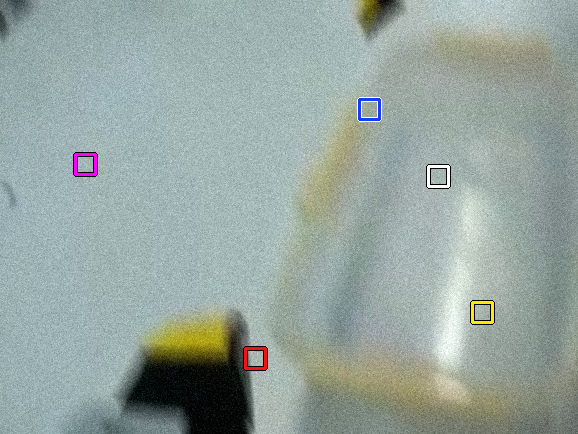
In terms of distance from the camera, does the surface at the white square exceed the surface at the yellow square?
yes
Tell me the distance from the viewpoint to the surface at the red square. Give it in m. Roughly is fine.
0.21
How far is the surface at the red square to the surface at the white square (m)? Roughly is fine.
0.15
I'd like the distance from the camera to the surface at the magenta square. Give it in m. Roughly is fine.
0.35
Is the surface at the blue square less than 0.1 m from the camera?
no
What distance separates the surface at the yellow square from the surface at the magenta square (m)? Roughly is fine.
0.33
